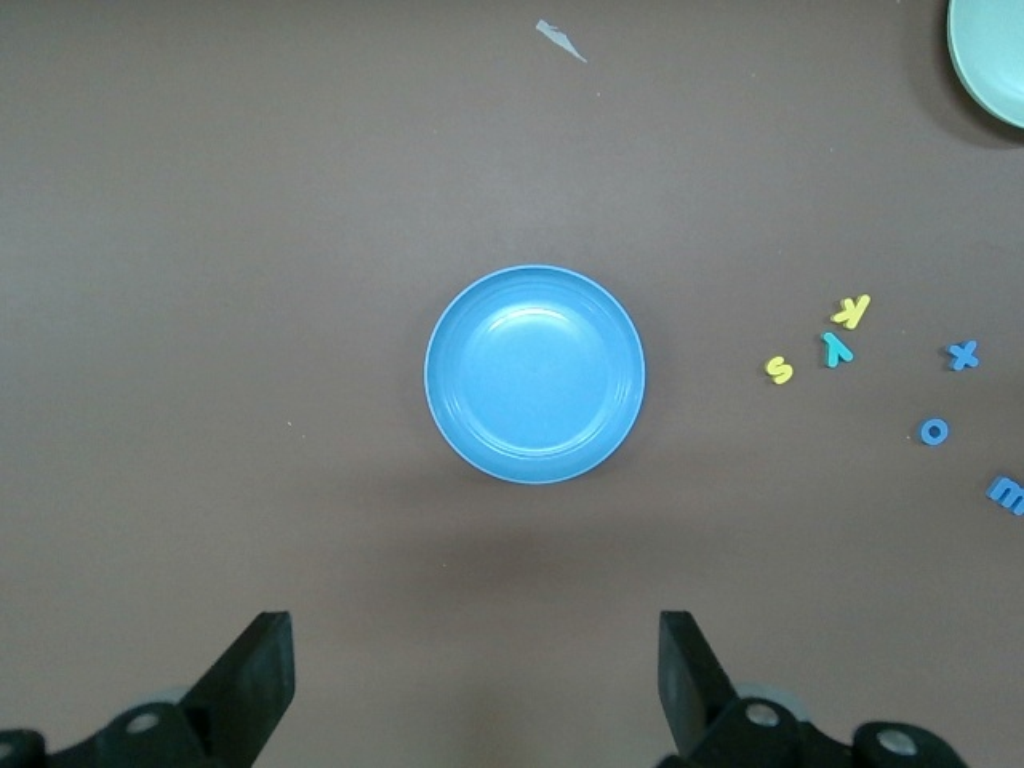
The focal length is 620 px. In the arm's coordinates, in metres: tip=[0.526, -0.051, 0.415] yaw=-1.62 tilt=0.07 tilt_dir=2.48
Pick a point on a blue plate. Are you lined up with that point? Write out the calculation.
Blue plate: at (535, 373)
Spot straight below the gripper: (523, 394)
Error right in the picture: about 0.011 m
Error up in the picture: about 0.020 m
Picture right, in the arm's axes = (cos(yaw), sin(yaw)) = (cos(-1.62), sin(-1.62)) = (-0.049, -0.999)
Picture up, in the arm's axes = (-sin(yaw), cos(yaw)) = (0.999, -0.049)
Move = error right * picture right + error up * picture up = 0.011 * (-0.049, -0.999) + 0.020 * (0.999, -0.049) = (0.019, -0.012) m
Target = tip + move = (0.526, -0.051) + (0.019, -0.012) = (0.545, -0.063) m
Length of the move = sqrt(0.019^2 + (-0.012)^2) = 0.022 m
Lined up (within 0.02 m)? 0.022 >= 0.02, so no
